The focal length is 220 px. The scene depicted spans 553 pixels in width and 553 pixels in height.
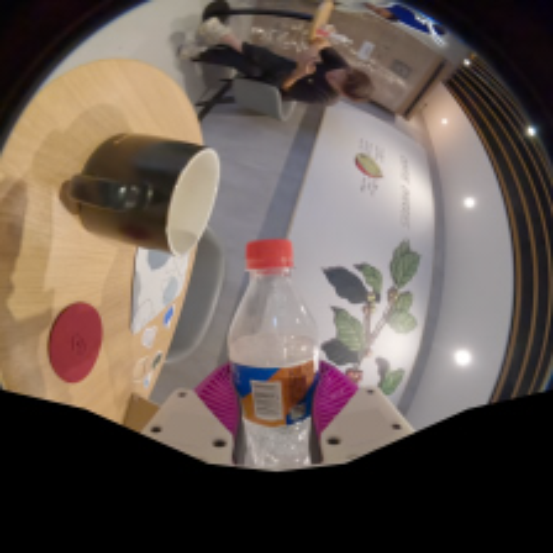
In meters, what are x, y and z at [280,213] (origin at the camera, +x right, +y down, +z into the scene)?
(0.022, -0.402, 1.362)

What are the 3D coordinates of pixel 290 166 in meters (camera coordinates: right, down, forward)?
(0.097, -0.792, 1.430)

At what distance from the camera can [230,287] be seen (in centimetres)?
126.4

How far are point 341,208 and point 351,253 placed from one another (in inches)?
12.20

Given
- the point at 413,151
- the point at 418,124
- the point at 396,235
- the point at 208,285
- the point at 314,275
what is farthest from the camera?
the point at 418,124

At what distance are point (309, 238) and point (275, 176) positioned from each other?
523mm

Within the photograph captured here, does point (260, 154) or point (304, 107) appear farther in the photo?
point (304, 107)

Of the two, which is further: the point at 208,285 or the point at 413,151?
the point at 413,151

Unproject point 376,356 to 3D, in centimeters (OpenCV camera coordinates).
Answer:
(65.8, 53.5, 124.7)

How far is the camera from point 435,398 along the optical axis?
109.9 cm

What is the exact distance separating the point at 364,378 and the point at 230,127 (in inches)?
84.86

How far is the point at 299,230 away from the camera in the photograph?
4.266 ft

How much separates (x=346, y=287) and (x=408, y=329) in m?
0.60

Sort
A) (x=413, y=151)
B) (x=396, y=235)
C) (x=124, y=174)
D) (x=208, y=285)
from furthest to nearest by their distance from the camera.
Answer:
(x=413, y=151)
(x=396, y=235)
(x=208, y=285)
(x=124, y=174)

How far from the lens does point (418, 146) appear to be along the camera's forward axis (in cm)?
162.8

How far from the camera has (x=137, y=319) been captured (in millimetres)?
318

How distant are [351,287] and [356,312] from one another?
158mm

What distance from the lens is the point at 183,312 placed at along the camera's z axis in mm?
1023

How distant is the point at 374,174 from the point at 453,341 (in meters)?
1.47

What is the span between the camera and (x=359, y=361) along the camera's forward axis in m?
1.23

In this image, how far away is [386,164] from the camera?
58.51 inches

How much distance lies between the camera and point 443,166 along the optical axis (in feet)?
5.18

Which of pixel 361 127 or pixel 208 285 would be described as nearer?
pixel 208 285
